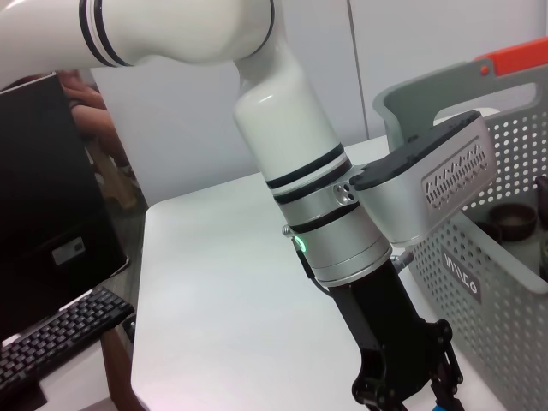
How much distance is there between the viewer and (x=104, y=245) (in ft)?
2.865

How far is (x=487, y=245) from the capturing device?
32.4 cm

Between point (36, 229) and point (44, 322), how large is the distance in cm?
25.1

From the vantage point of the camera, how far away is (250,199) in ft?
2.566

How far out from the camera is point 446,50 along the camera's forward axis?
833mm

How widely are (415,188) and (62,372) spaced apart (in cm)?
76.8

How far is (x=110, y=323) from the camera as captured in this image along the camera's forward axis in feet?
3.001

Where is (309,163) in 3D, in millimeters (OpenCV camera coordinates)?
(19, -28, 323)

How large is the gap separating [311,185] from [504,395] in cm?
21.6

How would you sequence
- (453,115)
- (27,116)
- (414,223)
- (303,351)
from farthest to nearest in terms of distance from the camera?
(453,115) > (27,116) > (303,351) > (414,223)

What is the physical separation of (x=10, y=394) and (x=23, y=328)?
102mm

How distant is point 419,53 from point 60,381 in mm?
776

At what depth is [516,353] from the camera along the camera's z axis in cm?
33.8

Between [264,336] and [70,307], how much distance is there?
584 mm

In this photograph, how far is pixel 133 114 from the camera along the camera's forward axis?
2.626 ft

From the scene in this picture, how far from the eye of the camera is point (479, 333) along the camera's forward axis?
38.7 cm

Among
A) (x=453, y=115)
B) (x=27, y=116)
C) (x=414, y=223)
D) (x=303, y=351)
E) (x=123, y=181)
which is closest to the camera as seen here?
(x=414, y=223)

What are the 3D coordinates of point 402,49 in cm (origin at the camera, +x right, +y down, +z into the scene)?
(19.3, -25.1, 82.1)

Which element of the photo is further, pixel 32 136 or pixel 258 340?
pixel 32 136

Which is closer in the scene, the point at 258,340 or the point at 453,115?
the point at 258,340

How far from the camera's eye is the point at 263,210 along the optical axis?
0.742 m

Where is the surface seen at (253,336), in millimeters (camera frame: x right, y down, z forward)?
(-27, 129, 530)

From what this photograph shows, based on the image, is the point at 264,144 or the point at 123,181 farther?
the point at 123,181
